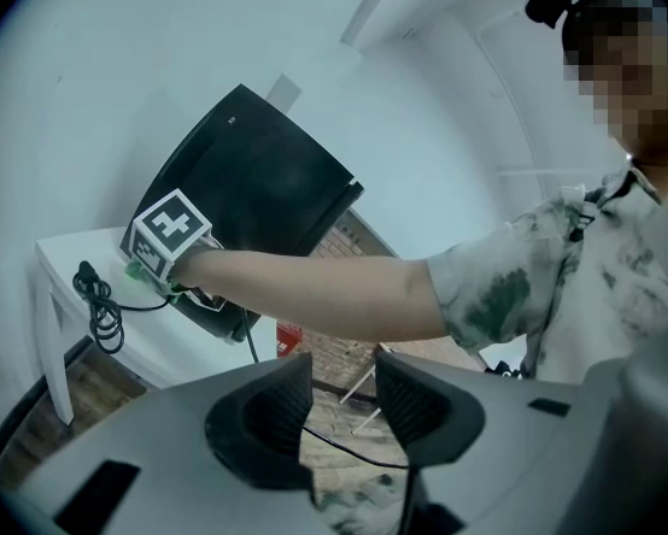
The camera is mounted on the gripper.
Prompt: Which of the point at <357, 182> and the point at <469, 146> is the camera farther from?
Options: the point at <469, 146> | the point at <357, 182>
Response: the point at <469, 146>

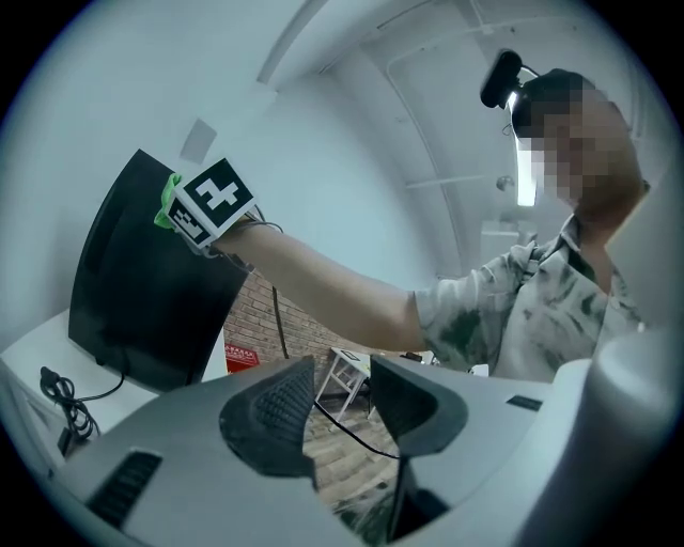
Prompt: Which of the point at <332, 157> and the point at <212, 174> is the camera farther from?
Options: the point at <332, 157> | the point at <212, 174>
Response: the point at <332, 157>

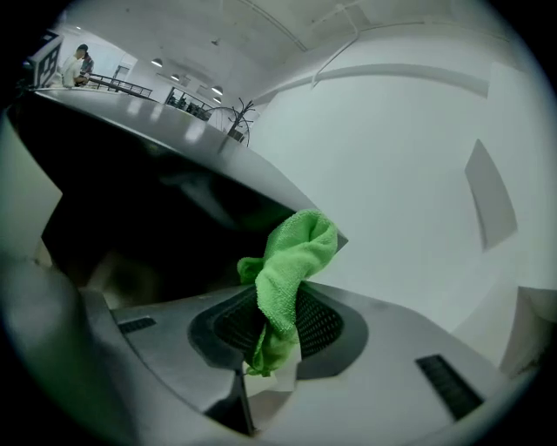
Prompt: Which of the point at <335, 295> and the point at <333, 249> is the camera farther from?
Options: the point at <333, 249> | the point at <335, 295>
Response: the point at <333, 249>

